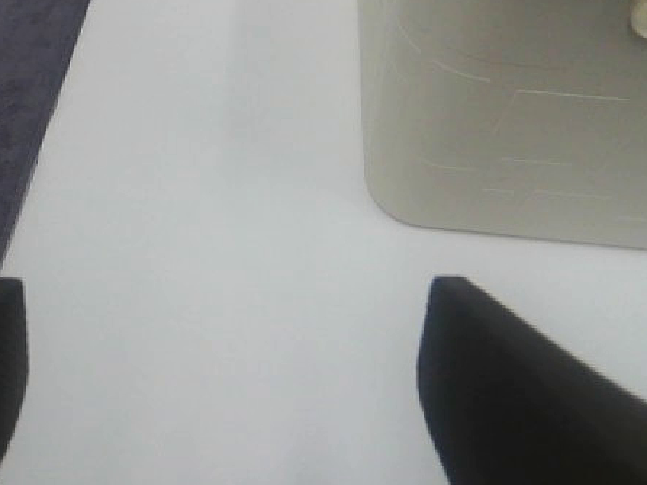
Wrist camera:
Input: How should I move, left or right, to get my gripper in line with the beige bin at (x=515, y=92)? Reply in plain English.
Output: Looks like right.
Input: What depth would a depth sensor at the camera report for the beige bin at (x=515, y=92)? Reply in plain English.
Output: Maybe 31.2 cm.
